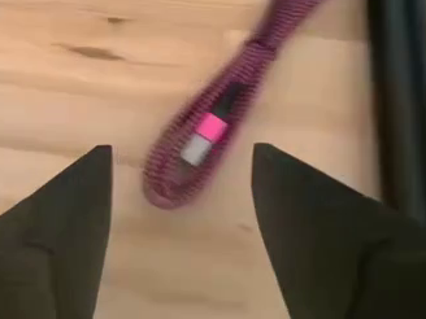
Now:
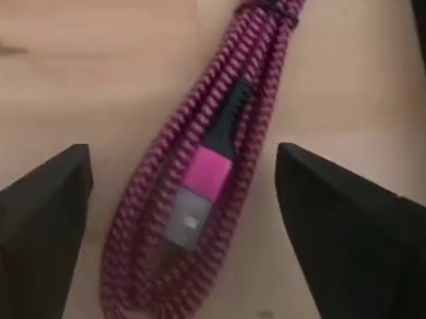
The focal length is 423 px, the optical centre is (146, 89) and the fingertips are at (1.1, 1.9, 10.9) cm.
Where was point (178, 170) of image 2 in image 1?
[191, 126]
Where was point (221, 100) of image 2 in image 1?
[224, 89]
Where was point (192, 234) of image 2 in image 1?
[197, 158]
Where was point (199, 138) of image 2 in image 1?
[208, 108]
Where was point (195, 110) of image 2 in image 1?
[208, 93]
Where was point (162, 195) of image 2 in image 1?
[181, 138]
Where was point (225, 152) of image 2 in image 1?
[223, 118]
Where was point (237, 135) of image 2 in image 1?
[231, 111]
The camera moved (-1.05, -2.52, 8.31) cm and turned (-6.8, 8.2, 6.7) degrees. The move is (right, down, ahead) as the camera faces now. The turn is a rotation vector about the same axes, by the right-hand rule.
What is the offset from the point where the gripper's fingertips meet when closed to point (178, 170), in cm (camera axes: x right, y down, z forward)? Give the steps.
Match in image 1: (191, 126)
Lens distortion: small
Without the rotation = (191, 126) rotated by (6.8, -8.2, -6.7) degrees = (131, 74)
Disparity in y = 74 - 170 = -96 px
Pixels from centre = 74 - 89 = -15 px
Depth = (focal length * move down - pixels from centre * move ahead) / disparity = (423 * (-2.52) - (-15) * 8.31) / (-96) = (-1065.96 - (-124.65)) / (-96) = -941.31 / (-96) = 9.8 cm
Right of the camera = (x - centre x) * depth / focal length = (178 - 146) * 9.8 / 423 = 0.7 cm
Down from the camera = (y - centre y) * depth / focal length = (170 - 89) * 9.8 / 423 = 1.9 cm
From the fingertips = (right, down, depth) - fingertips = (0.7, 1.9, 9.8) - (1.1, 1.9, 10.9) = (-0.4, 0.0, -1.1) cm
Between the fingers? yes
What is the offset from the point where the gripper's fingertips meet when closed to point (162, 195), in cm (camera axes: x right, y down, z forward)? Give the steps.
Match in image 1: (181, 138)
Lens distortion: small
Without the rotation = (181, 138) rotated by (6.8, -8.2, -6.7) degrees = (123, 87)
Disparity in y = 87 - 195 = -108 px
Pixels from centre = 87 - 89 = -2 px
Depth = (focal length * move down - pixels from centre * move ahead) / disparity = (423 * (-2.52) - (-2) * 8.31) / (-108) = (-1065.96 - (-16.62)) / (-108) = -1049.34 / (-108) = 9.7 cm
Right of the camera = (x - centre x) * depth / focal length = (162 - 146) * 9.7 / 423 = 0.4 cm
Down from the camera = (y - centre y) * depth / focal length = (195 - 89) * 9.7 / 423 = 2.4 cm
From the fingertips = (right, down, depth) - fingertips = (0.4, 2.4, 9.7) - (1.1, 1.9, 10.9) = (-0.7, 0.5, -1.2) cm
Between the fingers? yes
